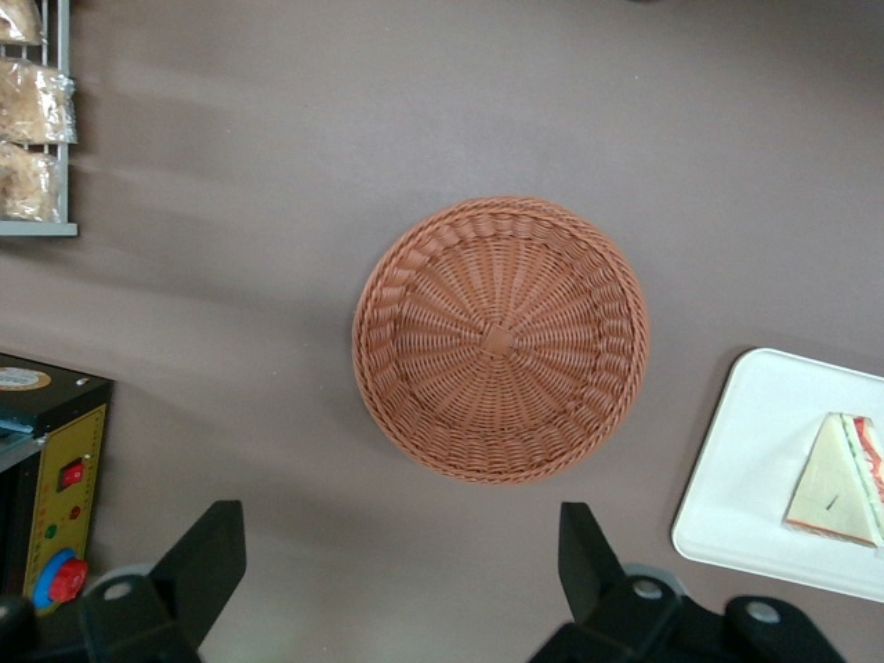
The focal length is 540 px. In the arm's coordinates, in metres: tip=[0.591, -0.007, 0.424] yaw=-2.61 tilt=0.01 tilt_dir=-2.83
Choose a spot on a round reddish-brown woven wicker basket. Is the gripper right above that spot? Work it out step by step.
Round reddish-brown woven wicker basket: at (499, 339)
Going straight down, the gripper lands at: (428, 323)
Offset right in the image ≈ 0.074 m
Offset up in the image ≈ -0.017 m
Image right, in the arm's axes = (cos(yaw), sin(yaw)) = (cos(-2.61), sin(-2.61)) = (-0.862, -0.507)
Image up, in the arm's axes = (-sin(yaw), cos(yaw)) = (0.507, -0.862)
Move = offset right × image right + offset up × image up = 0.074 × (-0.862, -0.507) + (-0.017) × (0.507, -0.862) = (-0.072, -0.023) m
Goal = tip + move = (0.591, -0.007) + (-0.072, -0.023) = (0.519, -0.030) m
Distance to move = √((-0.072)² + (-0.023)²) = 0.076 m
Lined up (within 0.02 m)? 0.076 ≥ 0.02, so no
